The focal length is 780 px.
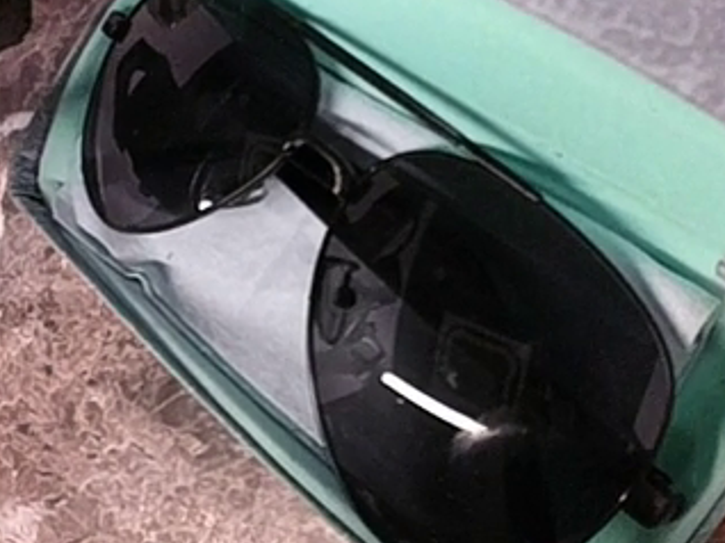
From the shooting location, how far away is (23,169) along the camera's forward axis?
0.174 m

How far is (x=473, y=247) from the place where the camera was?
0.108 meters

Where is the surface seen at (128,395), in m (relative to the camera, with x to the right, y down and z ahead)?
(-0.052, 0.027, 0.166)

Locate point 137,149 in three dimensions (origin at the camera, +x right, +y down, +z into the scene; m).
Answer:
(-0.044, -0.024, 0.147)

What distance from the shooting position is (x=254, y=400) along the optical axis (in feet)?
0.451

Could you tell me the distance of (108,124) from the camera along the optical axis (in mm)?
154

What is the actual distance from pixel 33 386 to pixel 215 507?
0.204 ft

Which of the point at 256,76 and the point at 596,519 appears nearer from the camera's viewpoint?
the point at 596,519

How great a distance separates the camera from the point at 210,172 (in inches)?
5.34

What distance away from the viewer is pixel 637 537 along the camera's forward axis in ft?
0.341

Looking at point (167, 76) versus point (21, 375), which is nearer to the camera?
point (167, 76)

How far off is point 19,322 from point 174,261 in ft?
0.193

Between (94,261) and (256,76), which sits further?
(94,261)

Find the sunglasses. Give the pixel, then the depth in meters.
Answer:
(390,290), 0.111 meters

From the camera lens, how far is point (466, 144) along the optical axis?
11.8 cm

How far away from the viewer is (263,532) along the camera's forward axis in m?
0.146

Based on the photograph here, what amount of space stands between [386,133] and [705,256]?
0.175 ft
